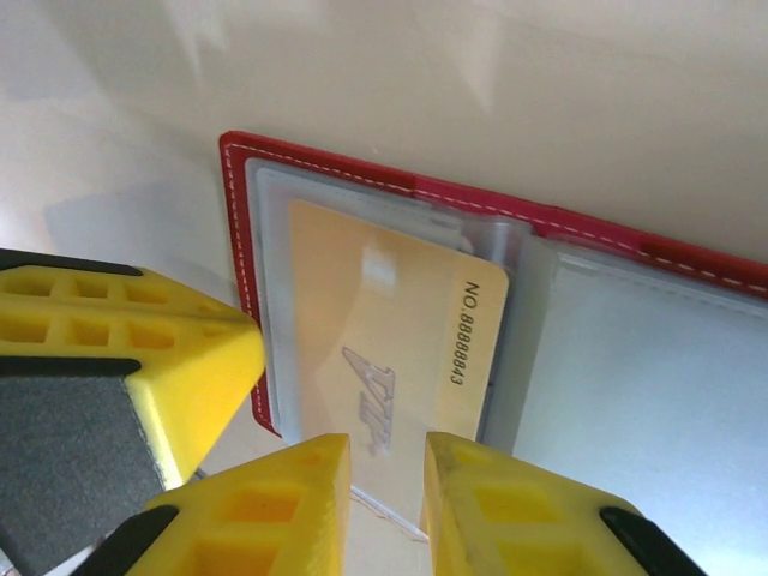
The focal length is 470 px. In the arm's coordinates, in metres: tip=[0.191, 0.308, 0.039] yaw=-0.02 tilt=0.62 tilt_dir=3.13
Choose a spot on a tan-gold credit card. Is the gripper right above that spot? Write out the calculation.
Tan-gold credit card: at (396, 348)
Where the gripper would land: (439, 401)
Error right in the image ~ -0.012 m
Error up in the image ~ 0.010 m
Image right, in the arm's axes = (cos(yaw), sin(yaw)) = (cos(-0.02), sin(-0.02)) = (1.000, -0.020)
Image up, in the arm's axes = (-sin(yaw), cos(yaw)) = (0.020, 1.000)
Move = error right * image right + error up * image up = -0.012 * (1.000, -0.020) + 0.010 * (0.020, 1.000) = (-0.012, 0.010) m
Goal = tip + move = (0.191, 0.308) + (-0.012, 0.010) = (0.179, 0.318) m
Length of the move = sqrt((-0.012)**2 + 0.010**2) = 0.016 m
Lined up (within 0.02 m)? 0.016 < 0.02, so yes
